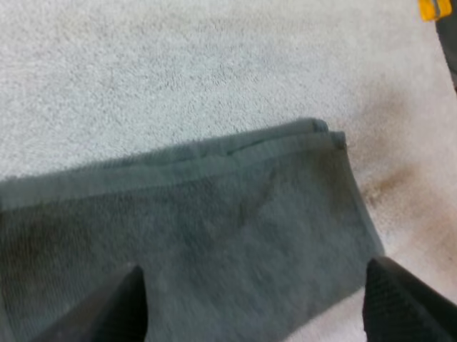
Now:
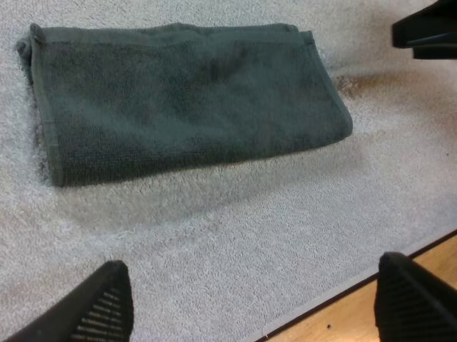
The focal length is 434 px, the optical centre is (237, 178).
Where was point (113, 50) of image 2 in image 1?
[108, 204]
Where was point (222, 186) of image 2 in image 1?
out of view
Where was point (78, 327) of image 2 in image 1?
on the gripper
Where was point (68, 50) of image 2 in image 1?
[40, 221]
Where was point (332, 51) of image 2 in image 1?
[355, 146]
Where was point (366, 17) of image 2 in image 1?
[387, 94]
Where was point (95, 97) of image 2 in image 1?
[84, 296]
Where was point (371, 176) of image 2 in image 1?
hidden
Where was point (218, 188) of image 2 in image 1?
out of view
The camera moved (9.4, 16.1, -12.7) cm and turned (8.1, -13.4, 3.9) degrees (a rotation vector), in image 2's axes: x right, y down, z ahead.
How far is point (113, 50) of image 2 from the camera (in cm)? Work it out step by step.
In image 1: (108, 204)
Lens distortion: small
Corrected for the turn = (108, 204) rotated by (-8.1, 13.4, -3.9) degrees = (216, 270)
Parallax in y = 270 - 50 = 220 px
Pixels from centre = 270 - 178 = 92 px
Depth = (focal length · move down - pixels from centre · move ahead) / parallax = (434 · 16.1 - 92 · (-12.7)) / 220 = (6987.4 - (-1168.4)) / 220 = 8155.8 / 220 = 37.1 cm
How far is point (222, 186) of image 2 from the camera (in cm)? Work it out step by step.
In image 1: out of view, so can't triangulate
Depth ≈ 37.9 cm
